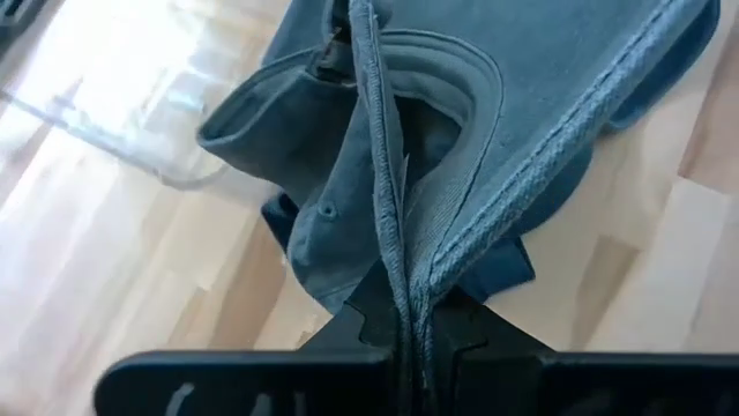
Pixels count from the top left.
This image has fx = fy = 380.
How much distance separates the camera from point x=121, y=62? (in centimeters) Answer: 37.0 cm
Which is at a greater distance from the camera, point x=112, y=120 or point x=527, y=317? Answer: point x=112, y=120
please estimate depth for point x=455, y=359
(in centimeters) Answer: 6.0 cm
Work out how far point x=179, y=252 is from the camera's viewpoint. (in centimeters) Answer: 32.8 cm
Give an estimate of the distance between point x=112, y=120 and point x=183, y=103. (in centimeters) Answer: 7.2 cm
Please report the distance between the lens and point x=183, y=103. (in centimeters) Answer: 35.6 cm
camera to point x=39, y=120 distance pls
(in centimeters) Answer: 36.4 cm
